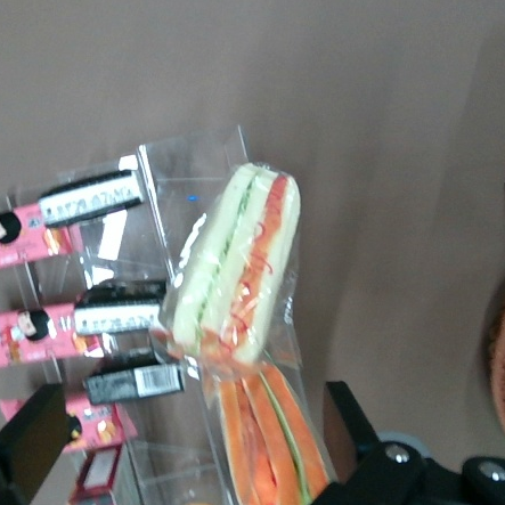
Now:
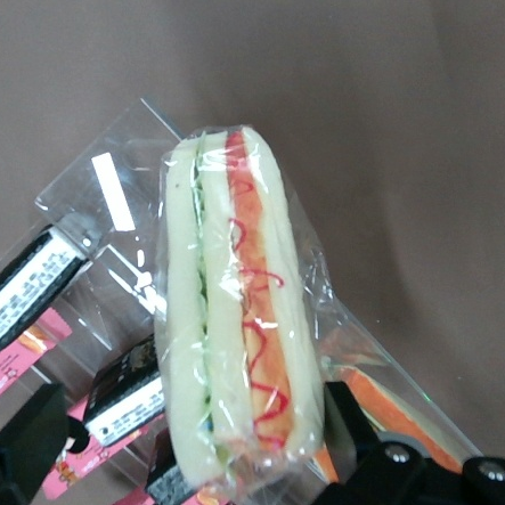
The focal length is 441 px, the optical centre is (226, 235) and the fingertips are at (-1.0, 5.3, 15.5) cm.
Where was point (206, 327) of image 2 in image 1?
[219, 270]
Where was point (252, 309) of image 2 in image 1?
[248, 276]
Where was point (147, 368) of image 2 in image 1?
[136, 297]
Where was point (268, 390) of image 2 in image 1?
[238, 319]
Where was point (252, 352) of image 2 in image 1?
[238, 297]
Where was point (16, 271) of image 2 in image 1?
[91, 184]
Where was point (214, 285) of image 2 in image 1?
[233, 252]
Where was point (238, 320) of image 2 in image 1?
[238, 277]
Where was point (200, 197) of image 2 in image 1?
[246, 201]
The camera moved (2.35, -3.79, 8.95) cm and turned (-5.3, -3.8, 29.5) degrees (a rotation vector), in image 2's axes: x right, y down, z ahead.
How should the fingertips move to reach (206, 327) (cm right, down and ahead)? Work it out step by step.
In image 1: (219, 270)
Lens distortion: small
Corrected for the turn = (219, 270) rotated by (5.3, 3.8, -29.5) degrees = (255, 222)
Parallax in y = 222 − 327 = -105 px
Pixels from centre = 222 − 235 = -13 px
Depth = (focal length × move down − pixels from centre × move ahead) / parallax = (441 × (-3.79) − (-13) × 8.95) / (-105) = (-1671.39 − (-116.35)) / (-105) = -1555.04 / (-105) = 14.8 cm
Right of the camera = (x − centre x) × depth / focal length = (206 − 226) × 14.8 / 441 = -0.7 cm
Down from the camera = (y − centre y) × depth / focal length = (327 − 235) × 14.8 / 441 = 3.1 cm
Offset = (right, down, depth) − fingertips = (-0.7, 3.1, 14.8) − (-1.0, 5.3, 15.5) = (0.3, -2.2, -0.7) cm
If I closed now, would that point be between the fingertips? no
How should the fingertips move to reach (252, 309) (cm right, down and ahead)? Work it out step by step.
In image 1: (248, 276)
Lens distortion: small
Corrected for the turn = (248, 276) rotated by (5.3, 3.8, -29.5) degrees = (283, 213)
Parallax in y = 213 − 309 = -96 px
Pixels from centre = 213 − 235 = -22 px
Depth = (focal length × move down − pixels from centre × move ahead) / parallax = (441 × (-3.79) − (-22) × 8.95) / (-96) = (-1671.39 − (-196.9)) / (-96) = -1474.49 / (-96) = 15.4 cm
Right of the camera = (x − centre x) × depth / focal length = (252 − 226) × 15.4 / 441 = 0.9 cm
Down from the camera = (y − centre y) × depth / focal length = (309 − 235) × 15.4 / 441 = 2.6 cm
Offset = (right, down, depth) − fingertips = (0.9, 2.6, 15.4) − (-1.0, 5.3, 15.5) = (1.9, -2.7, -0.1) cm
If I closed now, would that point be between the fingertips? no
